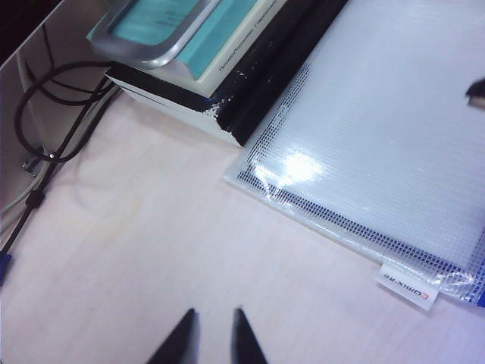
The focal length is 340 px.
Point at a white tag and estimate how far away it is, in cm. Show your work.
Position in the image: (418, 292)
Edge pixels: (402, 296), (411, 277)
Apparent size = sqrt((411 - 402)^2 + (296 - 277)^2) = 21 px
True size ≈ 1.5 cm
Depth = focal length * true size / apparent size = 340 * 1.5 / 21 = 24.3 cm
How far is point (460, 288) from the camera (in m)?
0.238
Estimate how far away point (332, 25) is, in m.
0.401
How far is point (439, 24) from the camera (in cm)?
34.6
